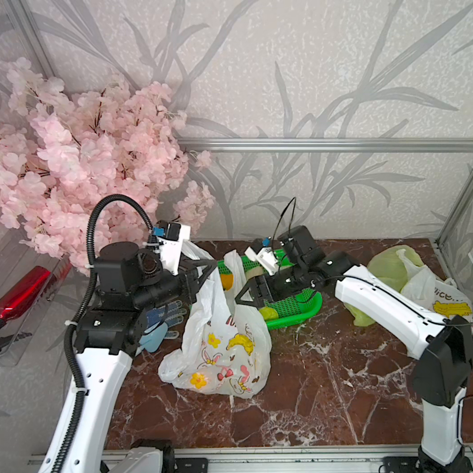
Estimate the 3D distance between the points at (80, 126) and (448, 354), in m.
0.836
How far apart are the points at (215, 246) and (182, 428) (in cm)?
62.8
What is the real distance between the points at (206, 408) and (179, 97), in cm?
82.3
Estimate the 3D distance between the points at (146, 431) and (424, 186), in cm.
110.9
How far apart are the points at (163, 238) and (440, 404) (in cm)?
52.1
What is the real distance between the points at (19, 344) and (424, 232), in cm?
126.4
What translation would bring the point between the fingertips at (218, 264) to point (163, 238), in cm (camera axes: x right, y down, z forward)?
-7.7, -4.4, -10.2
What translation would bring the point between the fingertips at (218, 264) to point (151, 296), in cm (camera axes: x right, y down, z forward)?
-9.6, 5.4, -11.1
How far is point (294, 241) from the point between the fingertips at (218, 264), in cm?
16.1
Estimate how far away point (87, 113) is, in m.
0.725
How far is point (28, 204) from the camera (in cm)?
55.1
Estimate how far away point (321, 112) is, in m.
0.919
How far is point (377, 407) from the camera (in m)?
0.851
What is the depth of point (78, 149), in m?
0.497
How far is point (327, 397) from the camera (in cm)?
86.9
